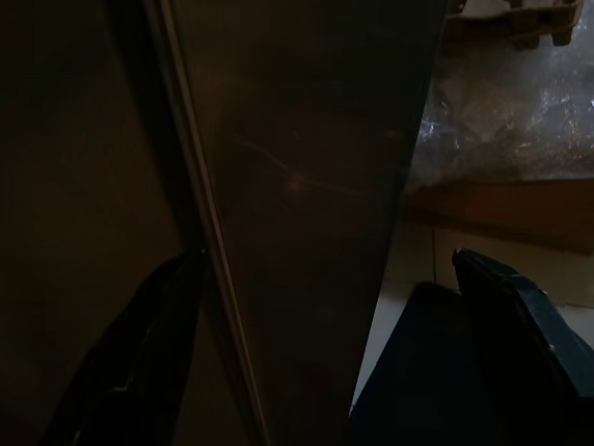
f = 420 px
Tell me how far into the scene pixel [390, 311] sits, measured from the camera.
approx. 90.6 centimetres

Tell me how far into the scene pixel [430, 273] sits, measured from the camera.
approx. 95.9 centimetres

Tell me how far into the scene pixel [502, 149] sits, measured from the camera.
approx. 73.2 centimetres

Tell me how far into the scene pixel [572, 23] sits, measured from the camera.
approx. 63.5 centimetres

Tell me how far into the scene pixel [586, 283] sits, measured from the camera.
approx. 94.6 centimetres

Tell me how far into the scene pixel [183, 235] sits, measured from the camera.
approx. 12.0 centimetres

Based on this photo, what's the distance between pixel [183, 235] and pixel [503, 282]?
approx. 8.3 centimetres

